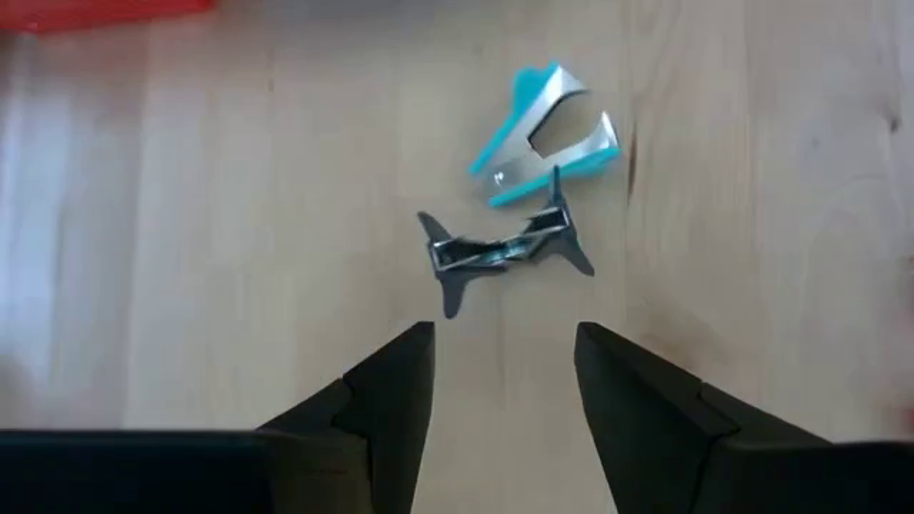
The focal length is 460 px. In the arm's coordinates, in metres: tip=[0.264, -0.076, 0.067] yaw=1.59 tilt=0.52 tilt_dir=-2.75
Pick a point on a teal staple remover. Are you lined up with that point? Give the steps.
Teal staple remover: pixel (509, 170)
Spot straight below the gripper: (527, 335)
Offset right in the image: about -0.006 m
Offset up in the image: about 0.066 m
Image right, in the arm's axes = (cos(yaw), sin(yaw)) = (cos(1.59), sin(1.59)) = (-0.019, 1.000)
Image up, in the arm's axes = (-sin(yaw), cos(yaw)) = (-1.000, -0.019)
Move = offset right * image right + offset up * image up = -0.006 * (-0.019, 1.000) + 0.066 * (-1.000, -0.019) = (-0.066, -0.007) m
Target = tip + move = (0.264, -0.076) + (-0.066, -0.007) = (0.198, -0.083) m
Distance to move = sqrt((-0.066)^2 + (-0.007)^2) = 0.066 m
Lined up (within 0.02 m)? 0.066 >= 0.02, so no
